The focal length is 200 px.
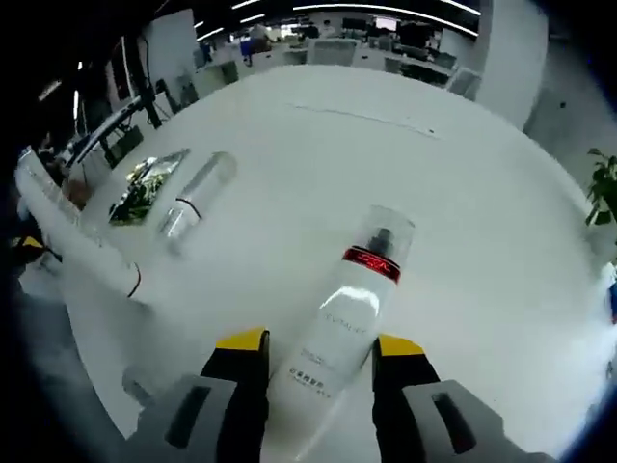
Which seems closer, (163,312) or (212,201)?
(163,312)

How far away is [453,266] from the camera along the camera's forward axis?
0.151 m

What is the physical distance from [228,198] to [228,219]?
3.1 cm

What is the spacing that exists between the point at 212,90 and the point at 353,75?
3.347 m

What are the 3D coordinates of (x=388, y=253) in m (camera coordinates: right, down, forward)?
(0.038, 0.007, 0.110)

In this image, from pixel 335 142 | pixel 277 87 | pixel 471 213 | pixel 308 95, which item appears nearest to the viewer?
pixel 471 213

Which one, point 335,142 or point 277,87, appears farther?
point 277,87

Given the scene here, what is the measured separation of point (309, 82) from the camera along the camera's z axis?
17.81 inches

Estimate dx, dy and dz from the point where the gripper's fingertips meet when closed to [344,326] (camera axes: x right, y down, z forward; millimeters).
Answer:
(0, -15, -39)

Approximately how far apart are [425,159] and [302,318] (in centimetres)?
24.7

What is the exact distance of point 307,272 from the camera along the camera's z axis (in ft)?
0.502

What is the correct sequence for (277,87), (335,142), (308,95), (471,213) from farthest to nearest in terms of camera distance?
1. (277,87)
2. (308,95)
3. (335,142)
4. (471,213)

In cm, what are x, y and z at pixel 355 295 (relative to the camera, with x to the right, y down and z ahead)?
(1.7, 2.7, 9.6)

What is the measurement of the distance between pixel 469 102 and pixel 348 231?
84.2 centimetres

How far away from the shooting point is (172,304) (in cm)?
13.6

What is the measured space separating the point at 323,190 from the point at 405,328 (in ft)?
0.480

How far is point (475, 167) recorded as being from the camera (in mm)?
236

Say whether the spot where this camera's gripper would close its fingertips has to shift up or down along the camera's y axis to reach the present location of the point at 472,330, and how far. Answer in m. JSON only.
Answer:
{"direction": "down", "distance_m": 0.018}

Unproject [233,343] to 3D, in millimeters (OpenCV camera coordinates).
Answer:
(-43, 51, 84)

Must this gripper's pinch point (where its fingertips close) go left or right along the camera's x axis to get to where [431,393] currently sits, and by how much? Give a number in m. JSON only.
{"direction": "right", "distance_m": 0.027}

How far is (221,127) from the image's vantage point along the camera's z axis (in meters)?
0.305

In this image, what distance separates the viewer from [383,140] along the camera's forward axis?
25.7cm

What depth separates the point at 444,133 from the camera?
0.290 m

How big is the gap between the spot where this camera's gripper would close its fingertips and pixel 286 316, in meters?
0.036

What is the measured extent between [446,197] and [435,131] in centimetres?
18.8

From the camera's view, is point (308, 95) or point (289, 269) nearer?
point (289, 269)

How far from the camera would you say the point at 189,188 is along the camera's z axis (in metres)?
0.169
